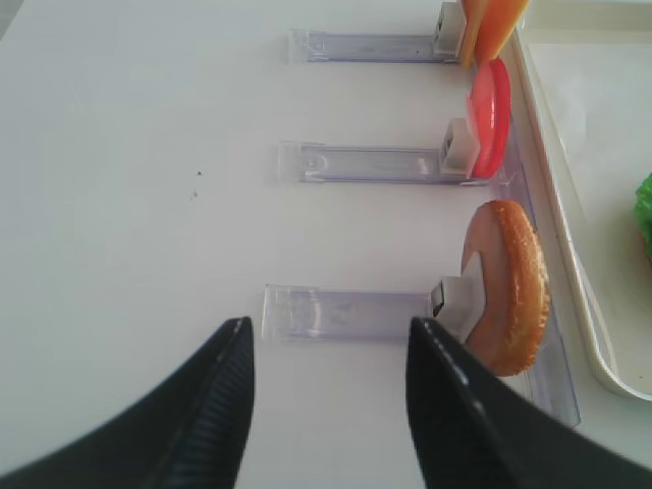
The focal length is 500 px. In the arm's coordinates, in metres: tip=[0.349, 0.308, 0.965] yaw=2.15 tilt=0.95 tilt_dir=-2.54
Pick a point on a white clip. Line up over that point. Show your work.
White clip: pixel (460, 148)
Going straight down, the gripper lands at: (341, 457)
Error right in the image: about 0.091 m
Error up in the image: about 0.195 m
Image right, in the arm's axes = (cos(yaw), sin(yaw)) = (cos(2.15), sin(2.15)) = (-0.547, 0.837)
Image up, in the arm's axes = (-sin(yaw), cos(yaw)) = (-0.837, -0.547)
Move = error right * image right + error up * image up = 0.091 * (-0.547, 0.837) + 0.195 * (-0.837, -0.547) = (-0.213, -0.030) m
Target = tip + move = (0.349, 0.308) + (-0.213, -0.030) = (0.136, 0.278) m
Length of the move = sqrt((-0.213)^2 + (-0.030)^2) = 0.215 m
Already lined up (within 0.02 m)? 0.215 >= 0.02, so no
